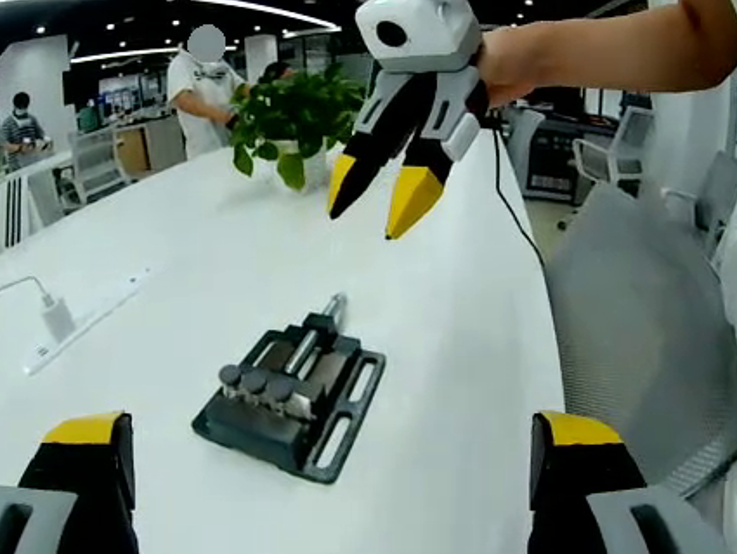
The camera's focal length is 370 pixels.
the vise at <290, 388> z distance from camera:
25.7 centimetres
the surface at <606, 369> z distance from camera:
30.8 centimetres
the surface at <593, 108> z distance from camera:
431.3 centimetres
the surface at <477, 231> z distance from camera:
64.4 centimetres
